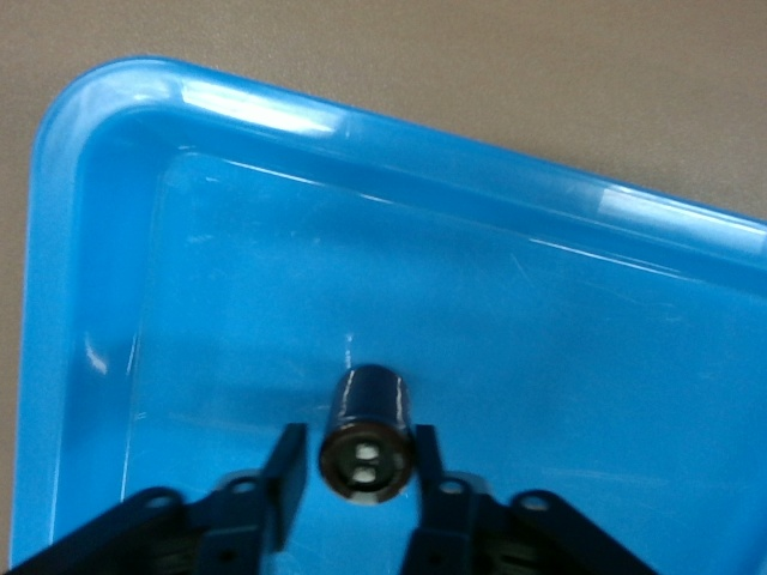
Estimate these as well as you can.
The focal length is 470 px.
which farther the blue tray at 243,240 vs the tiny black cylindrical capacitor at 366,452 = The blue tray
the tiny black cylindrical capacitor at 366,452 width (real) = 3 cm
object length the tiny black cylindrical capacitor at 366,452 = 5 cm
